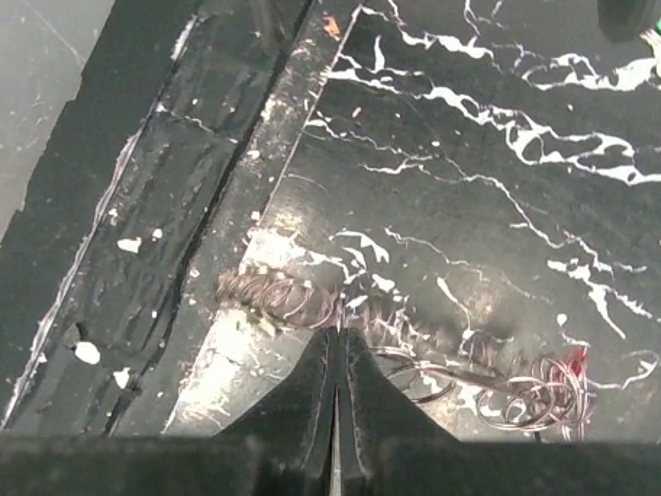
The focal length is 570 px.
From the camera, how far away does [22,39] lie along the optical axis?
39.3 cm

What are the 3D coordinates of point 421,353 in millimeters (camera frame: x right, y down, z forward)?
(56, 65, 350)

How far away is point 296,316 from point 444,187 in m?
0.123

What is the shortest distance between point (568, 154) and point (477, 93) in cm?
6.8

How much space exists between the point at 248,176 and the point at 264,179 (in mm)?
11

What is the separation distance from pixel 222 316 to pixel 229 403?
0.055 metres

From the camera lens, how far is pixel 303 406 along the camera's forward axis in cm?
9.0

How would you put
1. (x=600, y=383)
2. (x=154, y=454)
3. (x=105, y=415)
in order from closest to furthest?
1. (x=154, y=454)
2. (x=600, y=383)
3. (x=105, y=415)

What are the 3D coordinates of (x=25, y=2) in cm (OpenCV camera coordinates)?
(-20.8, -16.8, 39.5)

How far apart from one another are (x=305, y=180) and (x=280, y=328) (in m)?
0.096

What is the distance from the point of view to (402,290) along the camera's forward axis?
1.163ft

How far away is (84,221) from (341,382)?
1.058 ft

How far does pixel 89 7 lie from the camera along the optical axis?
390 millimetres

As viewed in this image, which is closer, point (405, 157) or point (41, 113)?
point (405, 157)

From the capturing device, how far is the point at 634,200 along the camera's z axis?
34.4 cm

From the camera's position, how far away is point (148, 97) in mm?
380

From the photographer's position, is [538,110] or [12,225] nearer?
[538,110]

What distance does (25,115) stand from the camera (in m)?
0.389

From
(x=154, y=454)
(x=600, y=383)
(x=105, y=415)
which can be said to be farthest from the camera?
(x=105, y=415)

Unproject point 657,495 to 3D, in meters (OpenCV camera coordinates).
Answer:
(0.018, 0.013, 0.030)

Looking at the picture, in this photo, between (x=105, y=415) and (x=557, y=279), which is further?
(x=105, y=415)

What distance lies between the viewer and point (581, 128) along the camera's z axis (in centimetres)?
35.0

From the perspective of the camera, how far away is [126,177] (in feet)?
1.250
